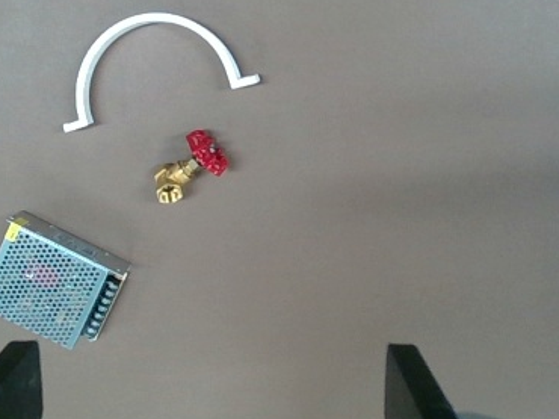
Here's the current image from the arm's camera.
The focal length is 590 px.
As far as I can tell, the valve is 56.1 cm from the camera.
Relative to where the gripper currently aims, the valve lies 2.9 cm left and 2.6 cm up.
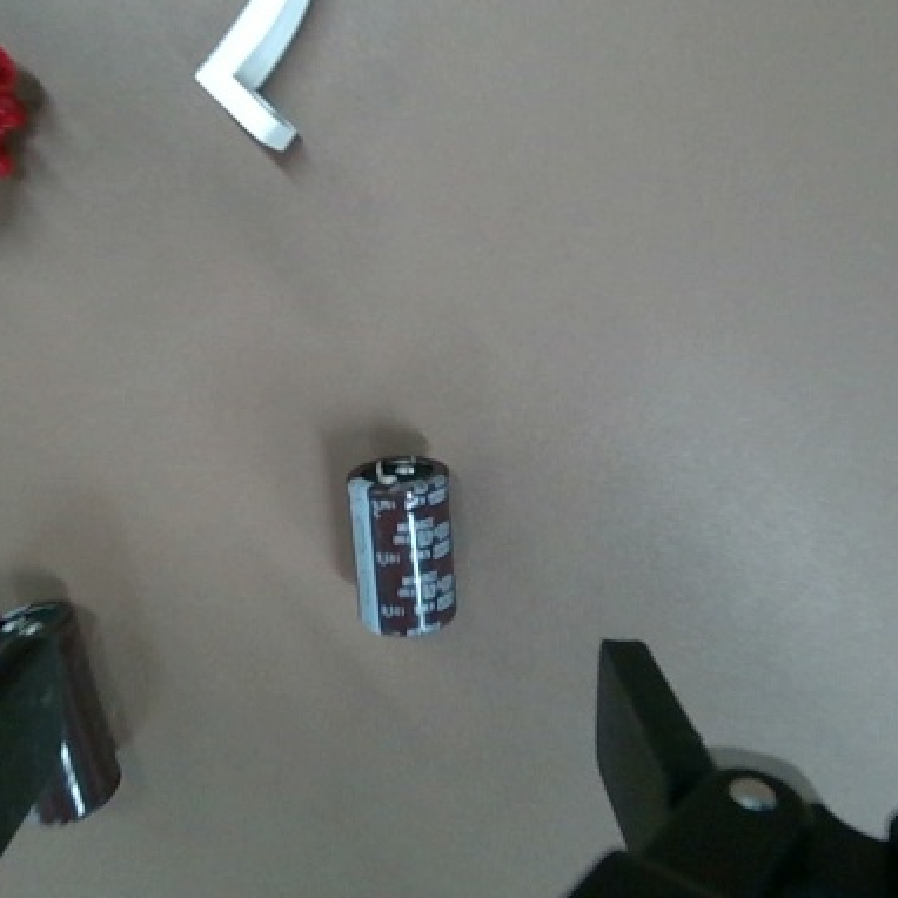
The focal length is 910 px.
As far as I can tell, the electrolytic capacitor at (x=396, y=497) is 25.7 cm from the camera.
Relative to where the gripper currently aims, the electrolytic capacitor at (x=396, y=497) lies 1.3 cm right and 1.1 cm up.
